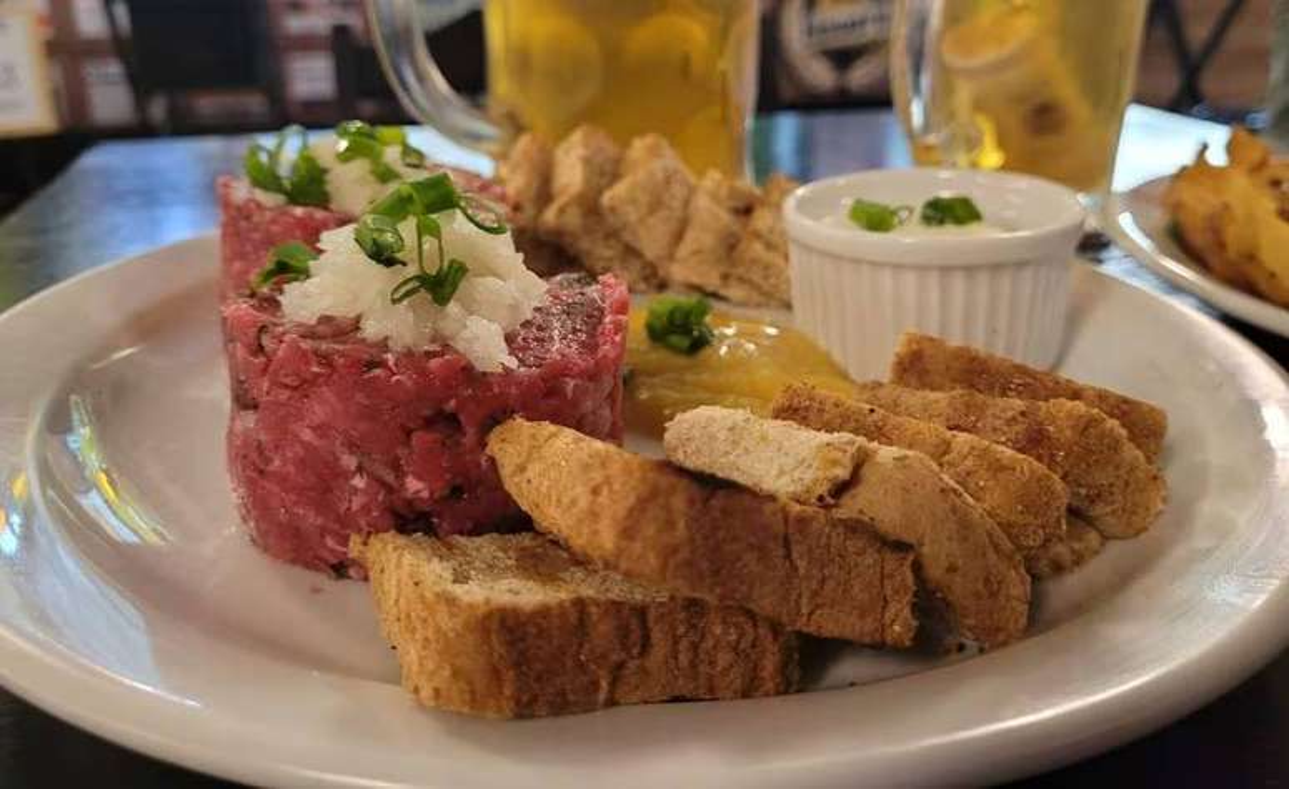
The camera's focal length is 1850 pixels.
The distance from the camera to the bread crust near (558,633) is 31.1 centimeters.
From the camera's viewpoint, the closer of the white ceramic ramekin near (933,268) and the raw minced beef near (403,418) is the raw minced beef.
